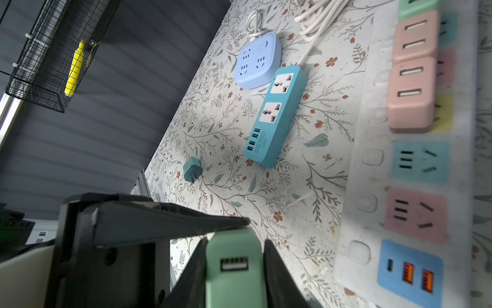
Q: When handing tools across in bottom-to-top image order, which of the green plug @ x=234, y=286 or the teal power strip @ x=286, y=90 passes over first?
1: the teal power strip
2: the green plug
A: 2
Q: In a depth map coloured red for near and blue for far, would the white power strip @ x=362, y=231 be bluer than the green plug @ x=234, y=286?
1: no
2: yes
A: 2
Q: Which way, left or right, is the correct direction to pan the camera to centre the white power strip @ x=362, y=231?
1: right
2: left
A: 1
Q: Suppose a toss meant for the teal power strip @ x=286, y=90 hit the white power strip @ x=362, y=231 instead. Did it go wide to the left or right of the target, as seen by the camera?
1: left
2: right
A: 2
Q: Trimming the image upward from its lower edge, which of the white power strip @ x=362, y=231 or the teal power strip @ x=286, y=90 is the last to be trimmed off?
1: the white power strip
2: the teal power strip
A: 2
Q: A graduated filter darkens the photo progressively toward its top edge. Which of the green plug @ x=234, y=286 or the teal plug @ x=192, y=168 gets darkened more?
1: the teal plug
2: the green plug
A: 1
